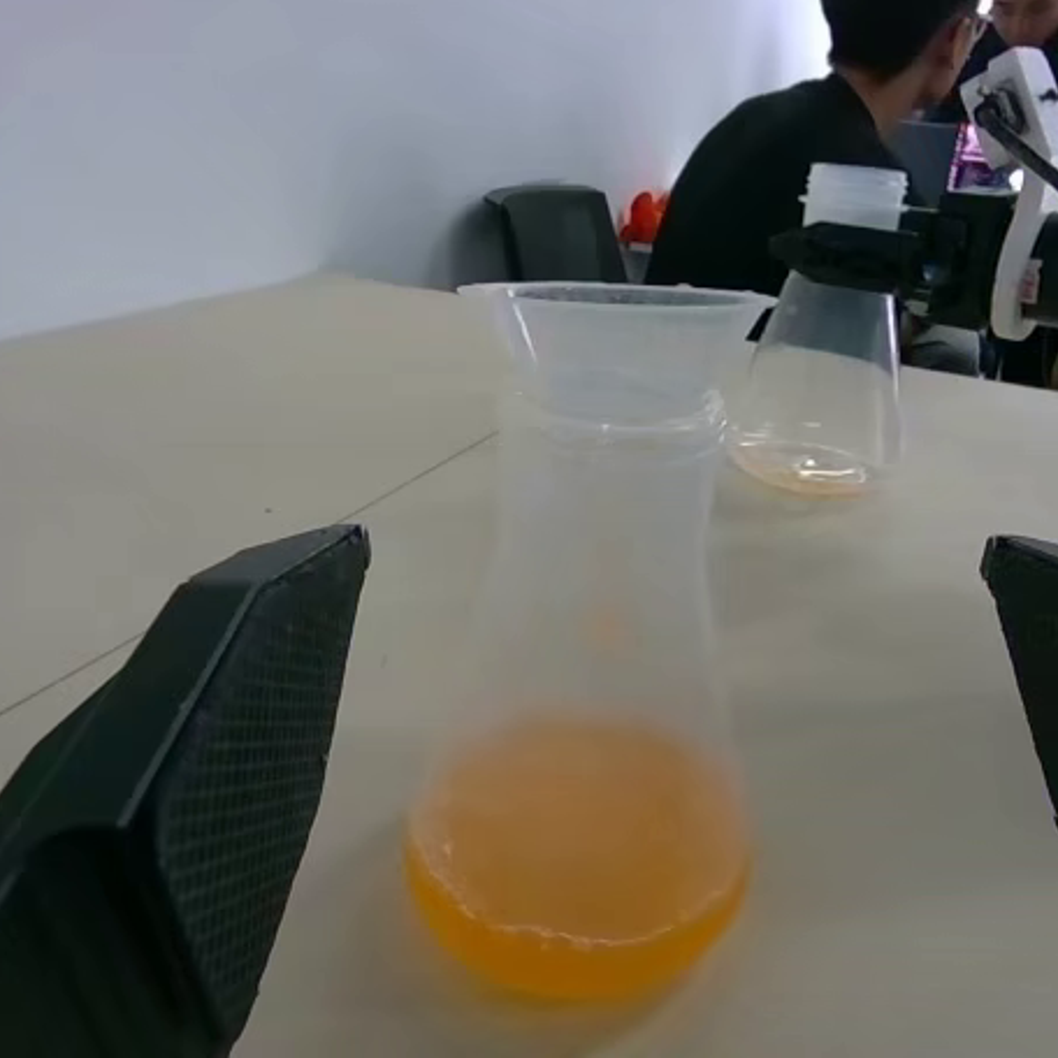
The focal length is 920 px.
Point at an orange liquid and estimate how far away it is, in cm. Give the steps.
Location: (611, 908)
Opposite edges: (407, 857), (745, 857)
Span in pixels = 745 − 407 = 338 px
Real span ≈ 8.2 cm
Distance from the camera = focal length × real span ÷ span in pixels = 920 × 8.2 ÷ 338 = 22.3 cm
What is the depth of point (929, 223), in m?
0.371
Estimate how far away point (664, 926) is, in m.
0.206
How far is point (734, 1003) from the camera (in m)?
0.205
